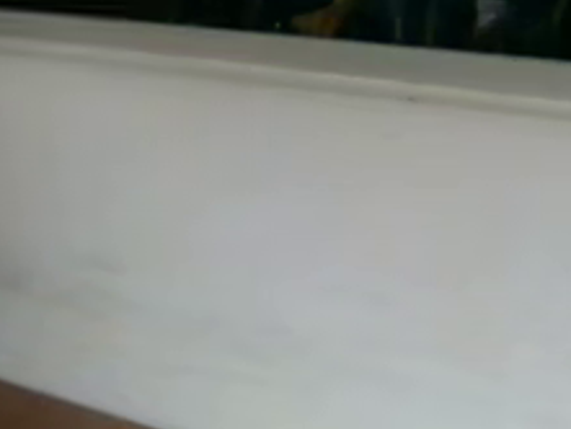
Q: How far off is the white wall at pixel x=368, y=262 from whoever took this picture?
A: Its depth is about 67.2 cm.
Q: Depth of the spot at pixel x=523, y=202 from the viewer?
A: About 60.0 cm from the camera.
Q: For the spot at pixel x=505, y=1 and the spot at pixel x=218, y=373, whose distance to the camera is larger?
A: The spot at pixel x=218, y=373 is the more distant one.
Q: Checking: how far is the spot at pixel x=156, y=153 from my camera right now?
A: Estimated at 72.6 cm.
Q: Estimate depth: the spot at pixel x=42, y=107.
A: Depth: 76.4 cm.
Q: How far back is the spot at pixel x=169, y=417 relative to the spot at pixel x=474, y=169, as seen by the camera?
A: Around 22.0 cm deeper.
Q: Estimate the real-world distance between the spot at pixel x=169, y=417 and the white wall at pixel x=368, y=262.
A: I get 28.9 cm.
Q: Between the spot at pixel x=156, y=153 and the spot at pixel x=523, y=202, how far is it?
A: Close to 31.1 cm.
